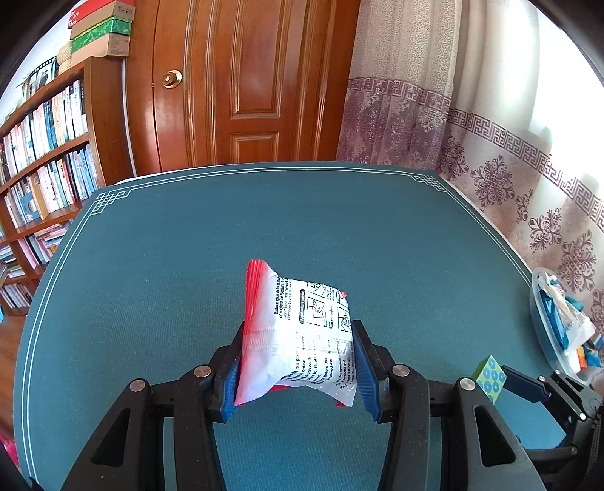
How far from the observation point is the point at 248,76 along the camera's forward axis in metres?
0.599

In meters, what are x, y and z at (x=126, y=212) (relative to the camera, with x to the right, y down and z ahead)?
(-0.264, -0.080, 0.267)

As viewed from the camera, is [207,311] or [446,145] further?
[446,145]

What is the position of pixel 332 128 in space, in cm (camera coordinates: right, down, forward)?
(11.6, -55.5, 82.3)

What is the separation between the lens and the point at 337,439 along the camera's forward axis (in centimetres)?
12.5

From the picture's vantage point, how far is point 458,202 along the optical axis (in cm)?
40.0

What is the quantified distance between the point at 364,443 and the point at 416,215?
0.319 meters

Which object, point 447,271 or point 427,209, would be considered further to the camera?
point 427,209

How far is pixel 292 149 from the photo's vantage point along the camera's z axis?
33.52 inches

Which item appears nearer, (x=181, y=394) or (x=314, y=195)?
(x=181, y=394)

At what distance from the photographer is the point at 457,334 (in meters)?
0.190

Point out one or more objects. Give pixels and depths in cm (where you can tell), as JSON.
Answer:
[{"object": "teal table mat", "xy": [189, 264], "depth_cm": 21.5}, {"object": "wooden door", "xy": [245, 83], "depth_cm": 61.7}, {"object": "bookshelf", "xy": [45, 159]}, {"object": "curtain", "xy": [491, 151]}]

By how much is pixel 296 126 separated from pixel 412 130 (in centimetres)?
48.8

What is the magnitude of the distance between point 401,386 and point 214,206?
29.1 centimetres

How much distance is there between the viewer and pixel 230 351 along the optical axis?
0.087 meters

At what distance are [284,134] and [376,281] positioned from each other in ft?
2.589

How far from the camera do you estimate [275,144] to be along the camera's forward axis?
818 mm

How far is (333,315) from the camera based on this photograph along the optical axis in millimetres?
103
